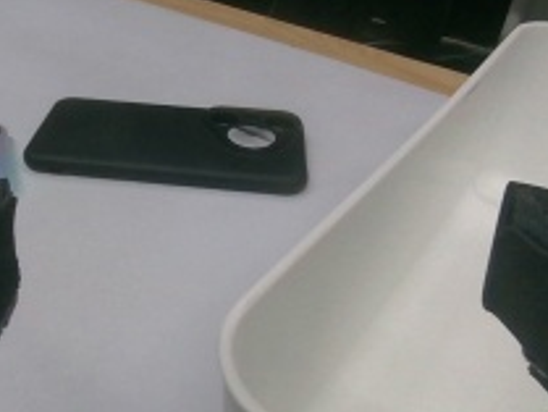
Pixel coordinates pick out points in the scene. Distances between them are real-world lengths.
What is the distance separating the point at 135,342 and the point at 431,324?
125 mm

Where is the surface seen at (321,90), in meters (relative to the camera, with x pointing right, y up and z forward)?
(0.034, 0.086, 0.431)

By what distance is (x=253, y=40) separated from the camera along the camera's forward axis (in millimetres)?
497

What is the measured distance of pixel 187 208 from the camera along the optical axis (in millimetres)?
303

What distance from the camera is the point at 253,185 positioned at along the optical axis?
0.32 meters

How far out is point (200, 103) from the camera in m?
0.40

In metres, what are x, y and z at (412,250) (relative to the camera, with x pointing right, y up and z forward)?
(0.059, -0.019, 0.260)

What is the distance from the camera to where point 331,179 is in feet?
1.11

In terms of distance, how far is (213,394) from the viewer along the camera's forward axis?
0.712 feet

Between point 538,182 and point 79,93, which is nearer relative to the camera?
point 538,182

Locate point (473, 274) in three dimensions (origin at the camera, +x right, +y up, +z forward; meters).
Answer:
(0.092, -0.032, 0.285)

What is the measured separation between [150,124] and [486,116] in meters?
0.19

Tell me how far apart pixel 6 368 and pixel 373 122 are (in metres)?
0.28

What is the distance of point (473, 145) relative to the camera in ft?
0.95

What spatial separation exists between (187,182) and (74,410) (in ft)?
0.48

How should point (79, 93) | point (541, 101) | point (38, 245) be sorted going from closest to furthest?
point (38, 245), point (541, 101), point (79, 93)

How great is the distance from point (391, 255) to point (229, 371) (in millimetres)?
126

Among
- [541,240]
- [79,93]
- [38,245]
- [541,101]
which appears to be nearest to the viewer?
[541,240]

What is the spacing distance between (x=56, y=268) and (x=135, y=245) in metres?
0.04

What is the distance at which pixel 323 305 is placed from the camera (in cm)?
17.7

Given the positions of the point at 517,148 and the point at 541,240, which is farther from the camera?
the point at 517,148

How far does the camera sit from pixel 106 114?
351 mm

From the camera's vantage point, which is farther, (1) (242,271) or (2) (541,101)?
(2) (541,101)
